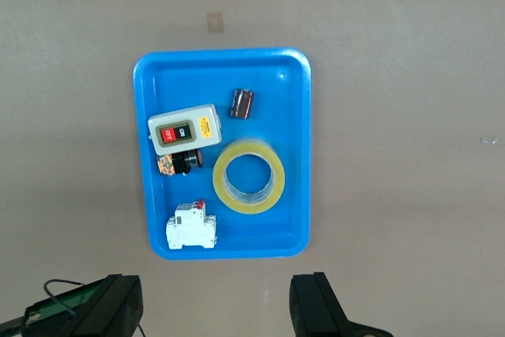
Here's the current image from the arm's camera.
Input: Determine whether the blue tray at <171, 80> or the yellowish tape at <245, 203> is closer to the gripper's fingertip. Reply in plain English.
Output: The yellowish tape.
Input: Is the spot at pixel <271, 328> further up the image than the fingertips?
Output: No.
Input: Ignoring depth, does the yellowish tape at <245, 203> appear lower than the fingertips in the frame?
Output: No.
